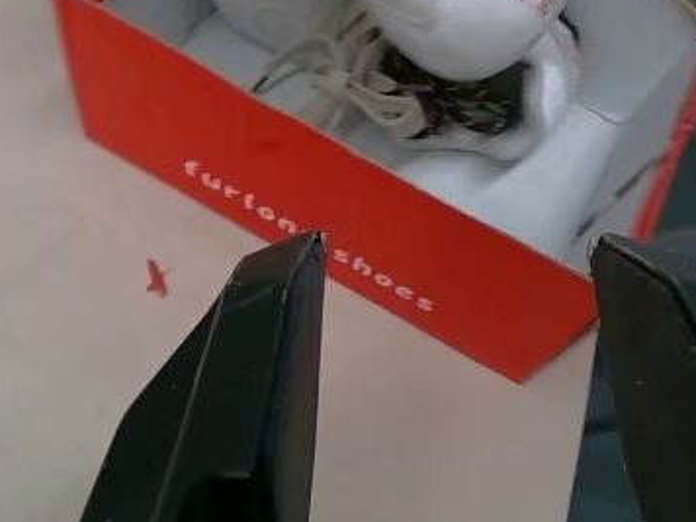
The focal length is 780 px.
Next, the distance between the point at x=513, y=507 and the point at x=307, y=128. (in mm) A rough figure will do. 145 millimeters
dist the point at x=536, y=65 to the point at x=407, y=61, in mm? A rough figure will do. 49 millimeters
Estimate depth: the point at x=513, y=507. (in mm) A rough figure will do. 264 millimeters
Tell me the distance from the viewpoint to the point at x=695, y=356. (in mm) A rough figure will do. 70 millimeters
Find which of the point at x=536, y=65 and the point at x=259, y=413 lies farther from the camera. The point at x=536, y=65
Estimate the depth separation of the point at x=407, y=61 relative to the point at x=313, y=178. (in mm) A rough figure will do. 42 millimeters
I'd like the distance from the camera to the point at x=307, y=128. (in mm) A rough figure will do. 228 millimeters
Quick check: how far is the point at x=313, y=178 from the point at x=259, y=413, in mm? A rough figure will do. 186 millimeters
